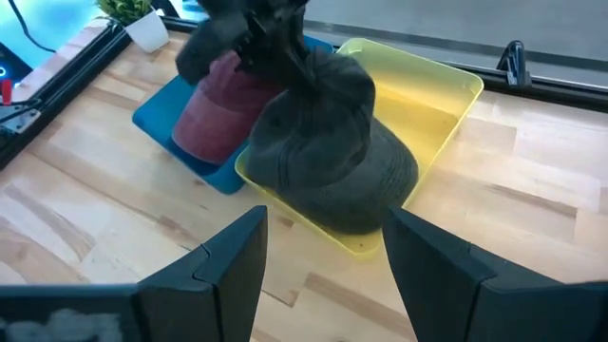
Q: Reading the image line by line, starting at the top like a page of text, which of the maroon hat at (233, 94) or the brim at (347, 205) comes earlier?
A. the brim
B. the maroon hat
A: B. the maroon hat
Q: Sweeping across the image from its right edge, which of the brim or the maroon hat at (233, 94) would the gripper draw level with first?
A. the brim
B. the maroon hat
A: A. the brim
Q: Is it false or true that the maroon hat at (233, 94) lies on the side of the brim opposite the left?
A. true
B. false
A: B. false
